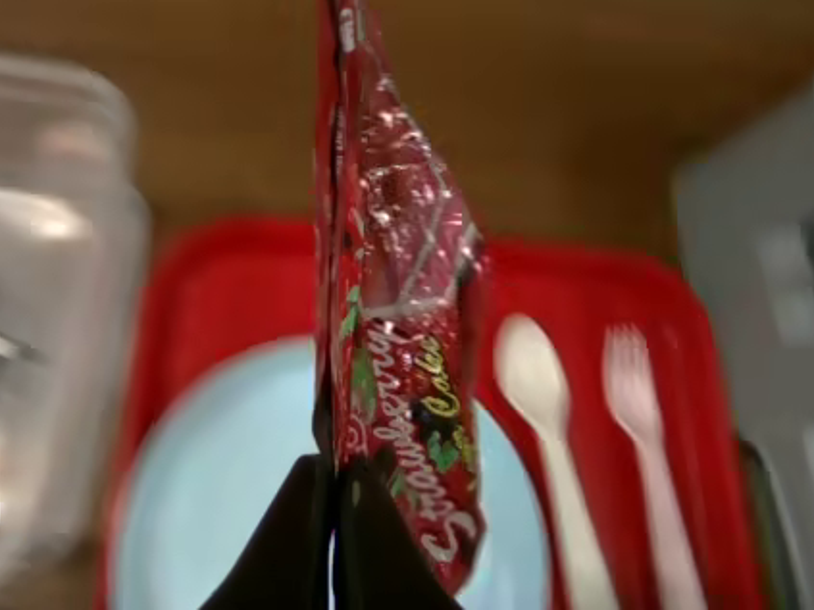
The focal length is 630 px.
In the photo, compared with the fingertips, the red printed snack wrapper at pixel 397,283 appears higher.
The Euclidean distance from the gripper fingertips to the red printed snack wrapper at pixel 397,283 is 0.041 m.
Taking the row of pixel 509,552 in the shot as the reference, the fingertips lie above it.
